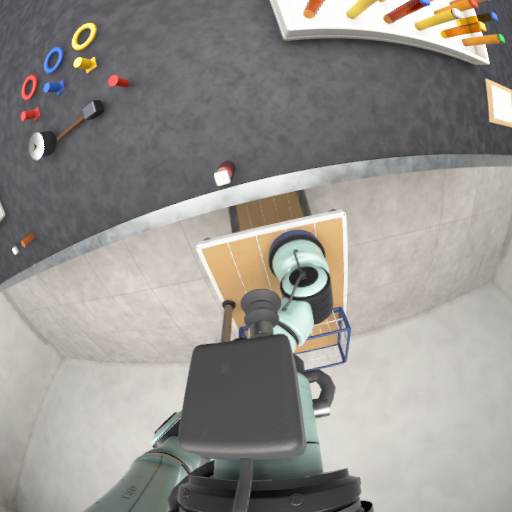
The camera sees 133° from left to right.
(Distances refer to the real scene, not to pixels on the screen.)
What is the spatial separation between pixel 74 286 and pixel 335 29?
122.32 inches

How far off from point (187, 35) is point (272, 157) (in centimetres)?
48.1

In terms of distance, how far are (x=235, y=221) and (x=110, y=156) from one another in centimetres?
78.5

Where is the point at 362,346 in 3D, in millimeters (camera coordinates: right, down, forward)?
(1327, 1128, 2368)

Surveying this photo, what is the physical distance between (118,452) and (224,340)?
300.3 cm

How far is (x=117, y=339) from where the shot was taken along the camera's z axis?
8.428 ft

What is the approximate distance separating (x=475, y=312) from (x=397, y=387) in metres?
1.760

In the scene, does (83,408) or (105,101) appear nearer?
(105,101)

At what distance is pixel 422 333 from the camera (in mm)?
2169

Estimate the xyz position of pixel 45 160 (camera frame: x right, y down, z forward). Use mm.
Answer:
(-845, -384, 534)

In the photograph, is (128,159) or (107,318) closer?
(128,159)

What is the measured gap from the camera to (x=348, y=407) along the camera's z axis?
1.804 m

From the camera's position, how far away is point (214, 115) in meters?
0.538

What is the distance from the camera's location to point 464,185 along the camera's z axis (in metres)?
1.430

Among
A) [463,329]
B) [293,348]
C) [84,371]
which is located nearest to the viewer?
[293,348]

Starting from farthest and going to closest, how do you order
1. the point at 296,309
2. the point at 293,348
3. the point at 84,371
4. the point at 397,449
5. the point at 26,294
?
the point at 84,371 → the point at 26,294 → the point at 397,449 → the point at 296,309 → the point at 293,348

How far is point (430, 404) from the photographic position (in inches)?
56.43

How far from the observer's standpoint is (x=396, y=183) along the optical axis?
4.867 feet

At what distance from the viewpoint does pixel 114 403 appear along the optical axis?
229.4cm

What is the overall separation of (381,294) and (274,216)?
1.588 m

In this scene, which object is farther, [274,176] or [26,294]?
[26,294]

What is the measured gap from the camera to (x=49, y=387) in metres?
2.503

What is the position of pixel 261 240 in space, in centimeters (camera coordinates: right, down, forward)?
(1.6, -4.6, 65.3)
